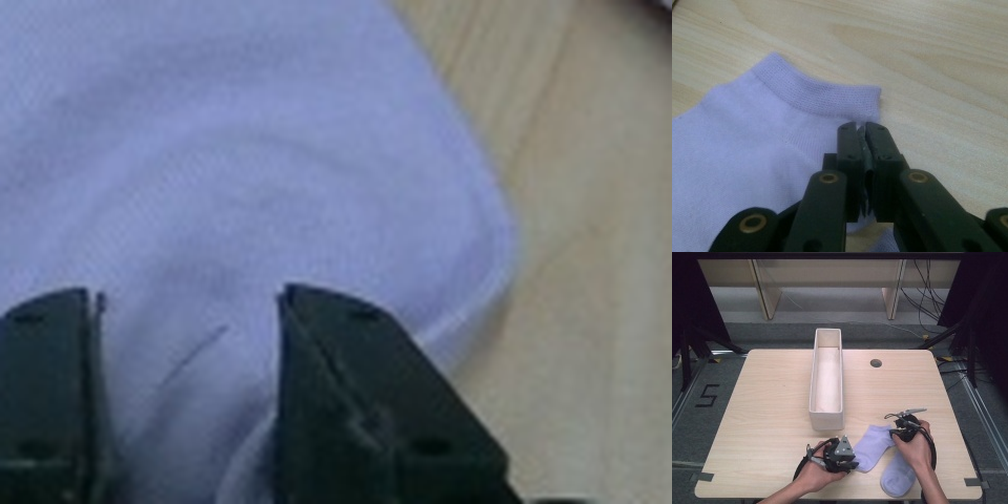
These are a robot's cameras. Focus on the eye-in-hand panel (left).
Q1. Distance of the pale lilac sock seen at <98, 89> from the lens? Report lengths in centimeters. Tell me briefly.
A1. Close to 11.8 centimeters.

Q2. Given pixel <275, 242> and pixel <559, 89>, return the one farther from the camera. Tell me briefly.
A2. Pixel <559, 89> lies farther out.

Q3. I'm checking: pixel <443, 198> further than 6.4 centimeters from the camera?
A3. Yes.

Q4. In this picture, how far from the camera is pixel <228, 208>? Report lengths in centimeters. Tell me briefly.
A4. Roughly 11.0 centimeters.

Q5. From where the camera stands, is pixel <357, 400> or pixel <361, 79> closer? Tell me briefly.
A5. Should be pixel <357, 400>.

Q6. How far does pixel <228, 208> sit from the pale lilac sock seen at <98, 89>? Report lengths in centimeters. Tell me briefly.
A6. Around 2.2 centimeters, point to point.

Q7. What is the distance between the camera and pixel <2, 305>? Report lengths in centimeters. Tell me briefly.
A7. 9.8 centimeters or so.

